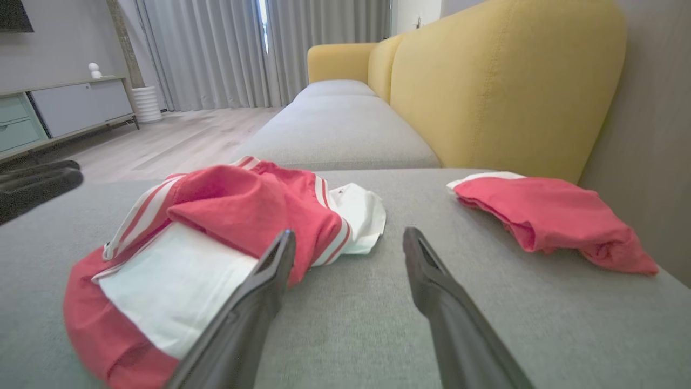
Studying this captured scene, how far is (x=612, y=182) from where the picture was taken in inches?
21.99

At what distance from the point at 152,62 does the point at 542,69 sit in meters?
4.32

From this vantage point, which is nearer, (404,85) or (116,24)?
(404,85)

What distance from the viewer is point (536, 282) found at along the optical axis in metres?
0.23

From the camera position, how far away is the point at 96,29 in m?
2.46

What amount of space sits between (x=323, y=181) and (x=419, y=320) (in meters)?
0.18

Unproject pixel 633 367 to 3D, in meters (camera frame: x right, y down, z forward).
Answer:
(0.200, 0.105, 0.171)

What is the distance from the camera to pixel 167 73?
3.36 metres

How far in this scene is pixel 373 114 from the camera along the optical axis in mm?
977

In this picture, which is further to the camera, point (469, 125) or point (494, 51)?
point (469, 125)

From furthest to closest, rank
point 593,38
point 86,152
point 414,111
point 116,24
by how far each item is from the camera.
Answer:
point 116,24, point 86,152, point 414,111, point 593,38

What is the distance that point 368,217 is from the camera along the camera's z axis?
0.28 metres

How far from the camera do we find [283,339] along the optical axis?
0.19m

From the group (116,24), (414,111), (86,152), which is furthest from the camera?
(116,24)

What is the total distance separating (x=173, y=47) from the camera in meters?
3.22

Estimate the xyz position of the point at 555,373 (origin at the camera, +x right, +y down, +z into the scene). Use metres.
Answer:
(0.139, 0.105, 0.170)

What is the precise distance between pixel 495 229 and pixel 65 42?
3.56m

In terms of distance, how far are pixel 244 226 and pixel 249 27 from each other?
388.8cm

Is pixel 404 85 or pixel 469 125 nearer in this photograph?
pixel 469 125

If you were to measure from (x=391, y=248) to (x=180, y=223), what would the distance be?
188 mm

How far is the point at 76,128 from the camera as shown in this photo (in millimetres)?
1964

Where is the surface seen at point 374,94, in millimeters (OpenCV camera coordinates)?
(187, -776, 1701)

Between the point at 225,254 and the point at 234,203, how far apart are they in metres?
0.04
